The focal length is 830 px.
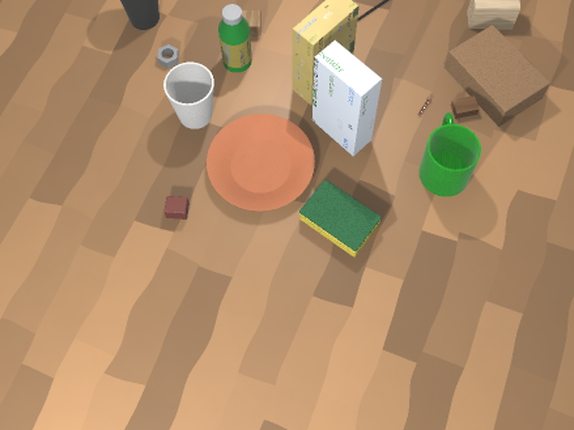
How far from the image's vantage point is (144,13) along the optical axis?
4.382 feet

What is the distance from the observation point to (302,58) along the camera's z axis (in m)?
1.222

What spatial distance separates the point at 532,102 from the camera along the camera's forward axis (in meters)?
1.311

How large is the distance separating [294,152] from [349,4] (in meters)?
0.241

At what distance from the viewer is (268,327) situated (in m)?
1.190

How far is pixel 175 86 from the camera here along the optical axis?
1.274 meters

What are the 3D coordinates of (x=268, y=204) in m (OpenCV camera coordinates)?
(-0.027, -0.016, 1.243)

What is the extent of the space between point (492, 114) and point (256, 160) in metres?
0.375

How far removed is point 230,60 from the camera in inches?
51.92

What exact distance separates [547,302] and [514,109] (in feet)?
0.971

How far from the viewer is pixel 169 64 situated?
134.7 cm

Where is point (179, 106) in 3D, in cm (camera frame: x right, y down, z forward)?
(-16.0, -16.2, 122.8)

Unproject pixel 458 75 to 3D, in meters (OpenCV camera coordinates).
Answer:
(0.273, -0.224, 1.324)

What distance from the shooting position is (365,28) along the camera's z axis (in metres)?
1.381

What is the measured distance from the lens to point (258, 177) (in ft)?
4.180
